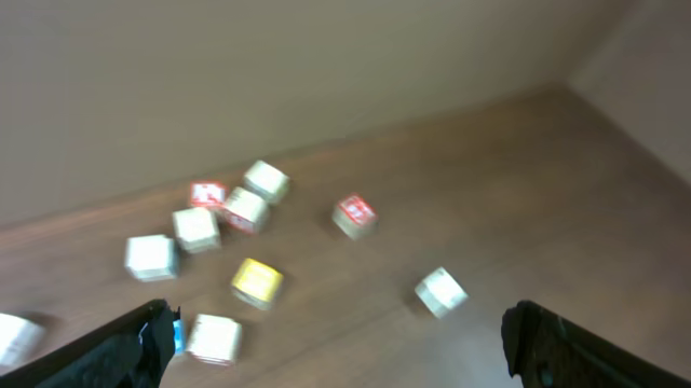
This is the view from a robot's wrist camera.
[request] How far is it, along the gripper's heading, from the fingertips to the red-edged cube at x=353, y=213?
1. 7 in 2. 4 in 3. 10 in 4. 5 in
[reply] 3
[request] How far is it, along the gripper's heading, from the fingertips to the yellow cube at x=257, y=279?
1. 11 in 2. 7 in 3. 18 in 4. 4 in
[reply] 2
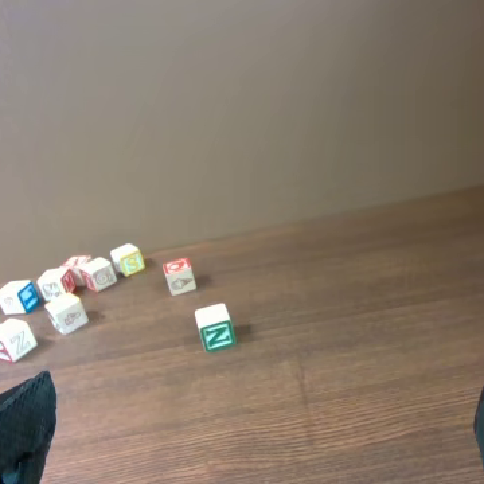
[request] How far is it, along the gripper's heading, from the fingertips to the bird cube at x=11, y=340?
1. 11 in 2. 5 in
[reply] 1
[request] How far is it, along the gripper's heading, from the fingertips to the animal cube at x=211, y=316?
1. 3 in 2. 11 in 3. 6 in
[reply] 2
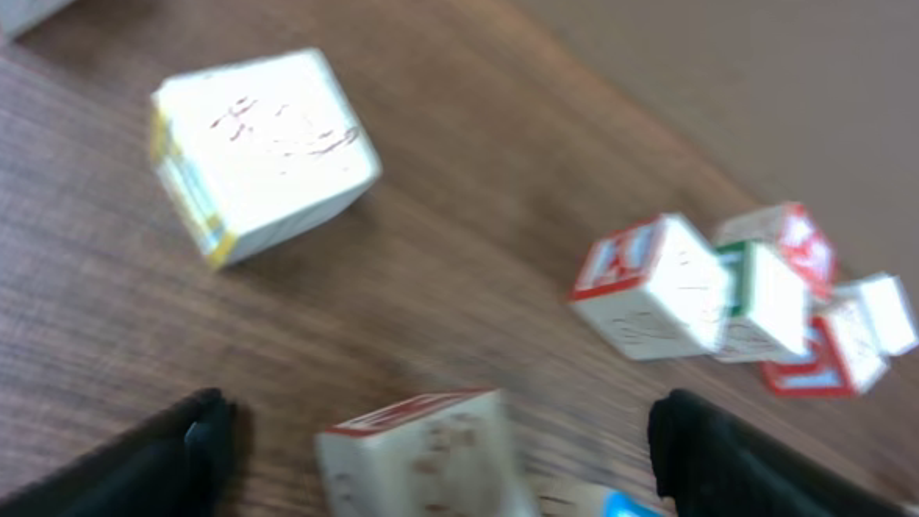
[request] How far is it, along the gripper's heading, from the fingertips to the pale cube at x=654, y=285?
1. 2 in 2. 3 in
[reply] 1
